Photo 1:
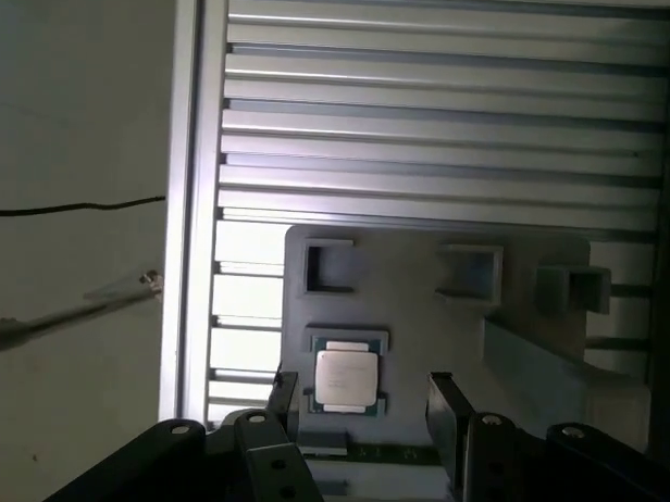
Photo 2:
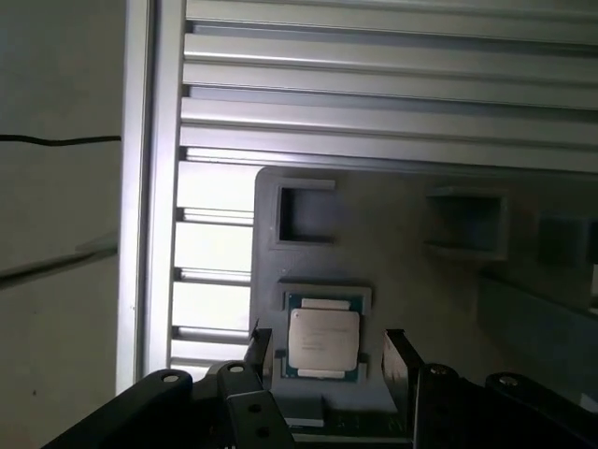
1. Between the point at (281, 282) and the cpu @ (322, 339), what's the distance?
about 4.2 centimetres
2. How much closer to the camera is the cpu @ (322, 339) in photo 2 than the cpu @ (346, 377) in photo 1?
7.0 centimetres
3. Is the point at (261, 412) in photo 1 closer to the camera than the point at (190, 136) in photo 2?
yes
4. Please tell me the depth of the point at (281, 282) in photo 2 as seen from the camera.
about 23.2 centimetres
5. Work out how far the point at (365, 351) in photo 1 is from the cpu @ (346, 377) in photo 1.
about 2.2 centimetres
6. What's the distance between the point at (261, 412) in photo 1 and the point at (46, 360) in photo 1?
about 131.5 centimetres
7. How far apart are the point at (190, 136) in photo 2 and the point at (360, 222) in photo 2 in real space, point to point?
about 12.2 centimetres
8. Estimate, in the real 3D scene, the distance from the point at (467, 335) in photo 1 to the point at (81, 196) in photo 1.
about 116.0 centimetres
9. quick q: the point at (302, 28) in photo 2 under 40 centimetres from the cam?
yes
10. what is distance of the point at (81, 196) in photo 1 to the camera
about 114.2 centimetres
